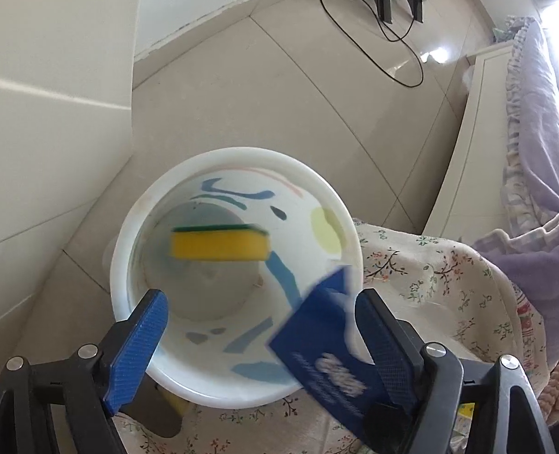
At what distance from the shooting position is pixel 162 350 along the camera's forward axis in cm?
19.4

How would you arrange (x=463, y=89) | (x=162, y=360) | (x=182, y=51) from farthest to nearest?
(x=463, y=89) → (x=182, y=51) → (x=162, y=360)

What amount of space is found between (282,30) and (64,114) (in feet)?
2.025

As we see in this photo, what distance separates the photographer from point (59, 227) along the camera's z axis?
0.883 feet

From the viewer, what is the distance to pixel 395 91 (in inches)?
29.89

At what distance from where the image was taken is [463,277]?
0.982 feet

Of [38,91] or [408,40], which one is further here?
[408,40]

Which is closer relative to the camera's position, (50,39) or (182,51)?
(50,39)

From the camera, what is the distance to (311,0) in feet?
1.989

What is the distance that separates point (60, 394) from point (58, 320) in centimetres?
45.6

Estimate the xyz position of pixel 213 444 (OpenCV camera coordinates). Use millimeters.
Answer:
(-65, 229, 226)

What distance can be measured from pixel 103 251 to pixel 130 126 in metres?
0.234

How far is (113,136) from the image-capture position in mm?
250

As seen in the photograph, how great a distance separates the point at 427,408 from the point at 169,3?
1.440 feet

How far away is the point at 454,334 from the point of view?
1.042 feet

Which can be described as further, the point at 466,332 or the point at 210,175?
the point at 466,332

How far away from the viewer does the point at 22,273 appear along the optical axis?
0.210m

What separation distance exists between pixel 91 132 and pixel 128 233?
0.104 m

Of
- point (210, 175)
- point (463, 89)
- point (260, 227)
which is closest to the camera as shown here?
point (210, 175)

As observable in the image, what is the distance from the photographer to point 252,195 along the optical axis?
28.6 centimetres

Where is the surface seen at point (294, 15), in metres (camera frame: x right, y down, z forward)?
(0.047, -0.540, 0.580)

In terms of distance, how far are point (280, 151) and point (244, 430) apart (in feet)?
1.632

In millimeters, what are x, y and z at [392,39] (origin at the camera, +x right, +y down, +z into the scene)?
(401, -639, 768)
